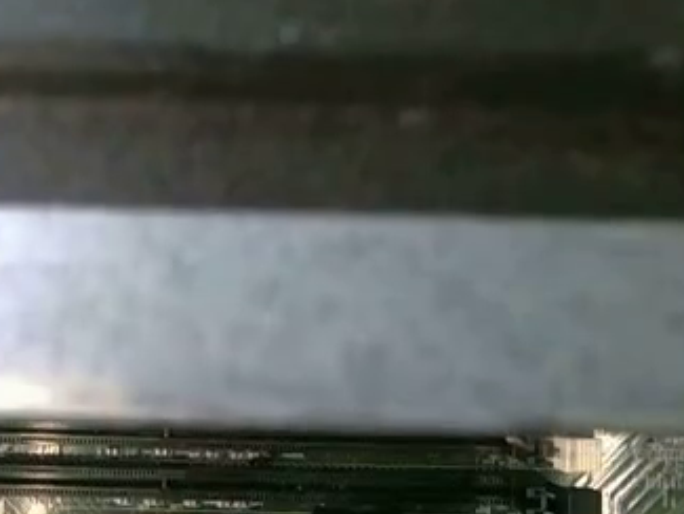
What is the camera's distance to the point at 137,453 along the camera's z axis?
0.17 meters

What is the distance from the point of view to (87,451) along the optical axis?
170mm

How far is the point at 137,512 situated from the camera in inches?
6.71

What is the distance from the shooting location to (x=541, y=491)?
0.551 feet

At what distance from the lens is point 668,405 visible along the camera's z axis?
0.352 ft
